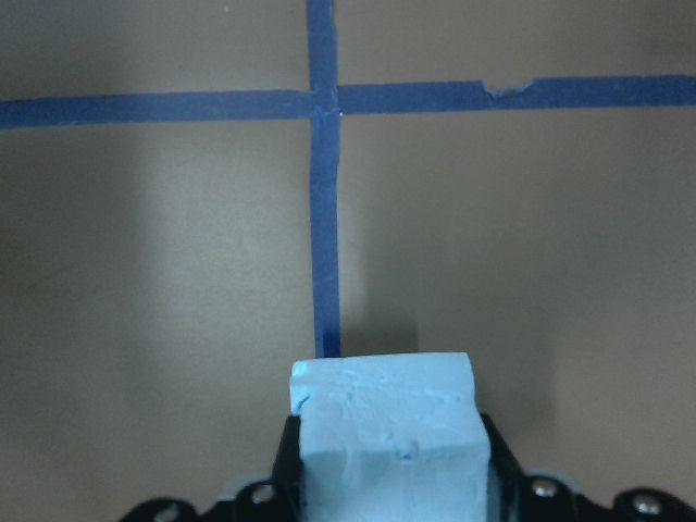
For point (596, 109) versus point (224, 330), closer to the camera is point (596, 109).
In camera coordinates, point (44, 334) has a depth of 21 centimeters.
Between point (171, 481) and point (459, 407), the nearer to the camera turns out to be point (459, 407).
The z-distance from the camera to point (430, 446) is 14 centimeters.
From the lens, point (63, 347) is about 21 centimeters away.
